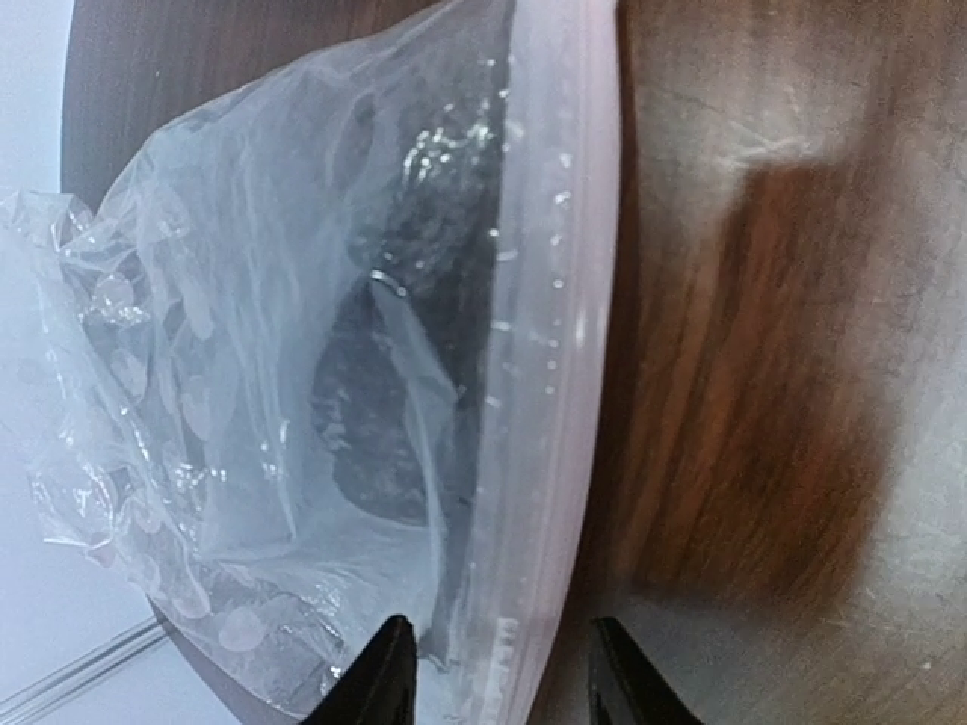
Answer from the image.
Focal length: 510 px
Q1. Suppose the planner flips the frame vertically. Which side, right or left, holds the bag near column 302, row 423?
A1. left

Q2. When adding a border on one side to centre the bag near column 302, row 423, which side is left without a border, right or left?
A2. right

